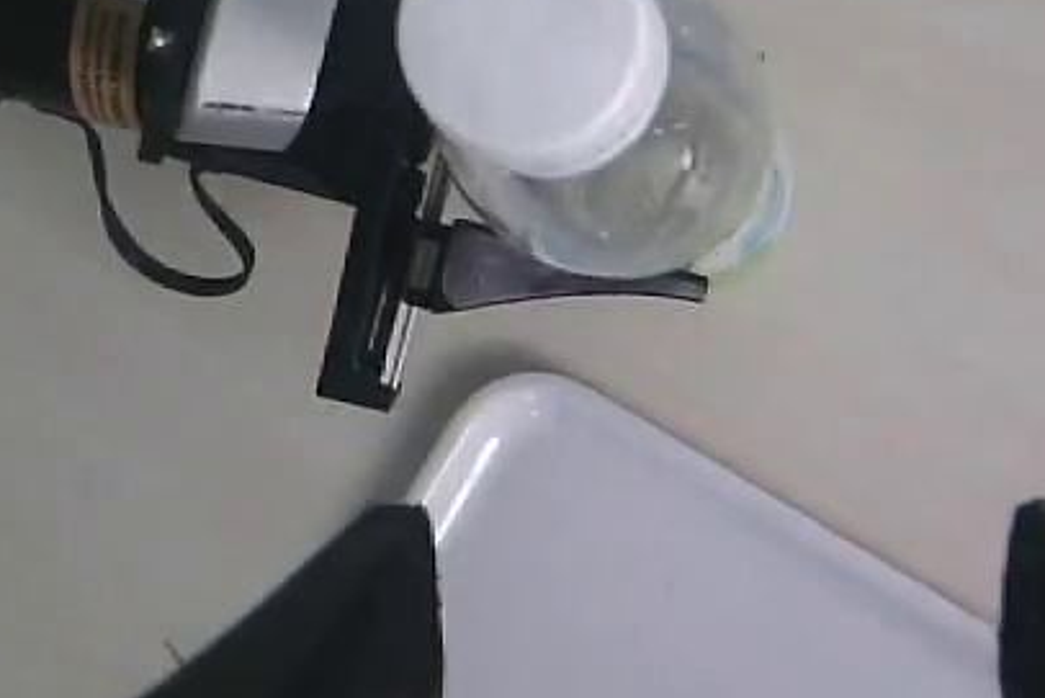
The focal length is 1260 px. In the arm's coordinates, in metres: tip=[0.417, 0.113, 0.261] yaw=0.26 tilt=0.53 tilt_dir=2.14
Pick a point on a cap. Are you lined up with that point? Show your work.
Cap: at (531, 37)
Going straight down, the gripper lands at: (853, 479)
Gap right in the image ≈ -0.036 m
Gap up in the image ≈ 0.070 m
Image right, in the arm's axes = (cos(yaw), sin(yaw)) = (cos(0.26), sin(0.26)) = (0.966, 0.257)
Image up, in the arm's axes = (-sin(yaw), cos(yaw)) = (-0.257, 0.966)
Move = gap right · image right + gap up · image up = -0.036 · (0.966, 0.257) + 0.070 · (-0.257, 0.966) = (-0.053, 0.058) m
New position = tip + move = (0.417, 0.113) + (-0.053, 0.058) = (0.364, 0.171) m
Distance to move = √((-0.053)² + 0.058²) = 0.079 m
Lined up (within 0.02 m)? 0.079 ≥ 0.02, so no
